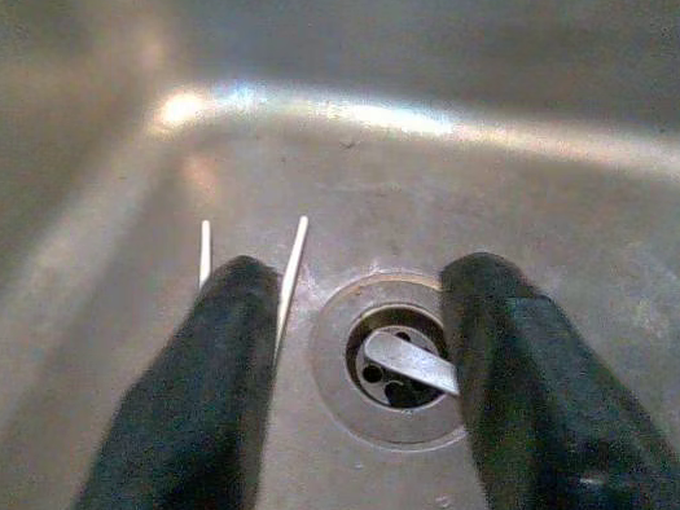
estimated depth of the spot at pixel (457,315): 9 centimetres
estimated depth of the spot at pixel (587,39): 24 centimetres
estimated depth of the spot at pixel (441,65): 27 centimetres
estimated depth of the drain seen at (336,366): 24 centimetres
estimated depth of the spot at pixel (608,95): 26 centimetres
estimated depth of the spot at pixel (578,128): 28 centimetres
